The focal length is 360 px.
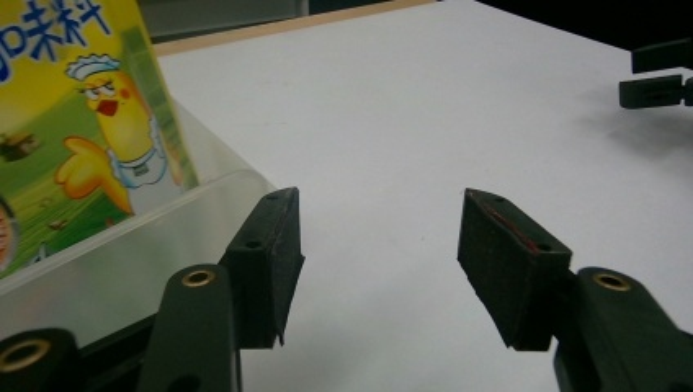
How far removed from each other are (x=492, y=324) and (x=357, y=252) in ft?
0.261

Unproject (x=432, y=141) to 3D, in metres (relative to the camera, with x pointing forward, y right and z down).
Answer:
(0.289, 0.069, -0.045)

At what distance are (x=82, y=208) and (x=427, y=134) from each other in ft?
0.786

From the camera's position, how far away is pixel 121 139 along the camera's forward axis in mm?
140

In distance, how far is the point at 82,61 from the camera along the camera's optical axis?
0.126 m

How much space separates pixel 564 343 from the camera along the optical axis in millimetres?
68

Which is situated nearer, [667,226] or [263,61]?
[667,226]

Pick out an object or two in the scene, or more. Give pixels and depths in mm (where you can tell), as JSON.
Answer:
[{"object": "yellow pouch", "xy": [77, 123], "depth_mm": 125}, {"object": "clear tray", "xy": [131, 245]}]

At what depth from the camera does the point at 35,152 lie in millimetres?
115

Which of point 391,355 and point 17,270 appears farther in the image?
point 391,355

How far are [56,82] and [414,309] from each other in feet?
0.575

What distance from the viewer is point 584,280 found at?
0.215 ft

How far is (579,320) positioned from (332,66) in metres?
0.358

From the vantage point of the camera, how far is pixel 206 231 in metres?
0.119

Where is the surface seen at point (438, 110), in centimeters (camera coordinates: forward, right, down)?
(32.4, 8.4, -7.9)

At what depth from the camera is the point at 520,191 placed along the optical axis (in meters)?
0.250

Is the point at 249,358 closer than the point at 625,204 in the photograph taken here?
Yes

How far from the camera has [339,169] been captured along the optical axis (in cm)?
25.7
